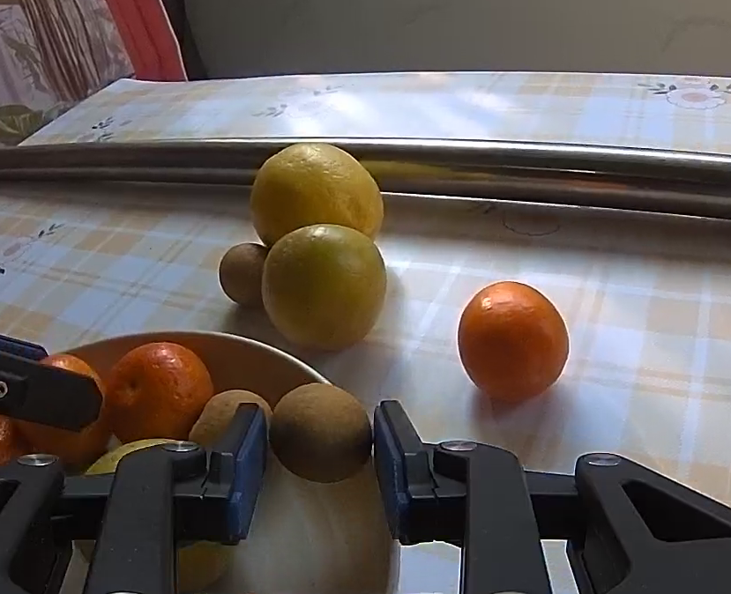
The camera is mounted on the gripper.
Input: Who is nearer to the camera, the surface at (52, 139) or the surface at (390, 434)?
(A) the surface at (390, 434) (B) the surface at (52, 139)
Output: (A) the surface at (390, 434)
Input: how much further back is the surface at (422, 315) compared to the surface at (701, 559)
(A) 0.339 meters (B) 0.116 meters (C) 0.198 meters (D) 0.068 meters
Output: (C) 0.198 meters
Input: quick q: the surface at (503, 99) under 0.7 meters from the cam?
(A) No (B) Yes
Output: (B) Yes
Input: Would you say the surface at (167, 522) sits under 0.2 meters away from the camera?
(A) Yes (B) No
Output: (A) Yes
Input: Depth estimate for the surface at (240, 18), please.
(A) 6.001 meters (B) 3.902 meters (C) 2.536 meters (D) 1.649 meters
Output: (D) 1.649 meters
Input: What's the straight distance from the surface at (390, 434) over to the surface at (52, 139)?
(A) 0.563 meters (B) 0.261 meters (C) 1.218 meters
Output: (A) 0.563 meters
